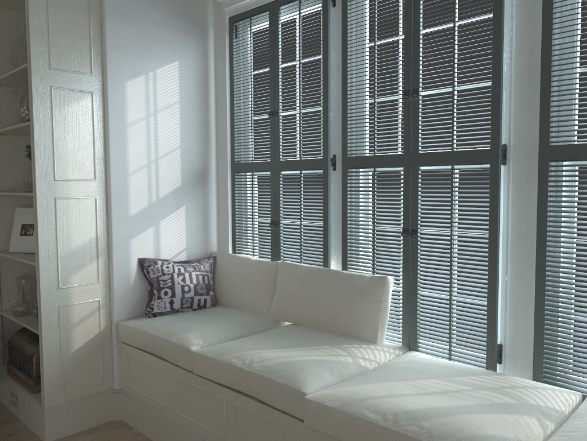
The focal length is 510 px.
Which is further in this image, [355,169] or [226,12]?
[226,12]

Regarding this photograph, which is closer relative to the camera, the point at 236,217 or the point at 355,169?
the point at 355,169

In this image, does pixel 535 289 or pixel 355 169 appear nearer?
pixel 535 289

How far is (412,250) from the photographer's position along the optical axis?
2.49m

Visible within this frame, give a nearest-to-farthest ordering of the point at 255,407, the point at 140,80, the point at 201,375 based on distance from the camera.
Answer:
the point at 255,407
the point at 201,375
the point at 140,80

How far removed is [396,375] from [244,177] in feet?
5.93

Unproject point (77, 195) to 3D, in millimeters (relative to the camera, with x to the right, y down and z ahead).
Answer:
(-1240, -143, 2912)

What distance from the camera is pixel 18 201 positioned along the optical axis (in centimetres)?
355

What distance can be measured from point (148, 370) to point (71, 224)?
0.94 metres

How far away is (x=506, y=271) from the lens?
225 cm

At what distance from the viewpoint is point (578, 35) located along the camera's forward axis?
200 cm

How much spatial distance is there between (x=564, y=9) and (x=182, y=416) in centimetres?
256

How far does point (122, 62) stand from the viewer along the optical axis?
3036 mm

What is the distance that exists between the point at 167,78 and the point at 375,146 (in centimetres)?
148

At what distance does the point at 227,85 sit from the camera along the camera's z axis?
3.47 metres

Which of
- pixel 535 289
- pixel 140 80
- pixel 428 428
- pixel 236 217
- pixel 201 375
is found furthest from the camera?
pixel 236 217

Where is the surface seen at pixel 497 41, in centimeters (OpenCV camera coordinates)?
(86, -76, 214)

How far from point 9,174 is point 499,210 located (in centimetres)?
314

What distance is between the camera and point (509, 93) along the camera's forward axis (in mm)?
2194

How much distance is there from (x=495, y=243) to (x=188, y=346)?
5.09ft

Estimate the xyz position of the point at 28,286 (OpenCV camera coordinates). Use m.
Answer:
(-1.82, 0.45, 3.48)

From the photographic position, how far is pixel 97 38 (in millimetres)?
2959

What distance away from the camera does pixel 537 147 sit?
2.11 m
